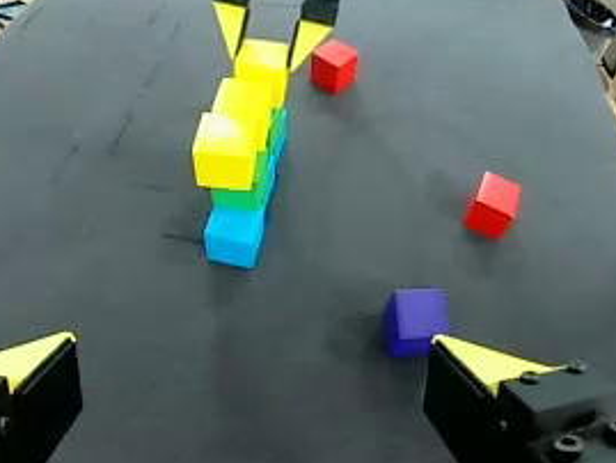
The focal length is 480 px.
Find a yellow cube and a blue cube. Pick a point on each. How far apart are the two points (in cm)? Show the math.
Yellow cube: at (220, 143), depth ≈ 25.2 cm
Blue cube: at (237, 230), depth ≈ 28.6 cm
Difference in the image plane ≈ 5.1 cm
Depth difference = 28.6 - 25.2 = 3.4 cm
Straight-line distance = √(difference in the image plane² + depth difference²) = √(5.1² + 3.4²) = 6.1 cm
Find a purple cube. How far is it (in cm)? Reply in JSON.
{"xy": [415, 317], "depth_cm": 24.7}
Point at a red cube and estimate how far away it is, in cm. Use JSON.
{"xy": [491, 214], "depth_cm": 29.8}
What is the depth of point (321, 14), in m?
0.273
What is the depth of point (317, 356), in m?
0.264
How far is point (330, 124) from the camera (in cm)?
38.8
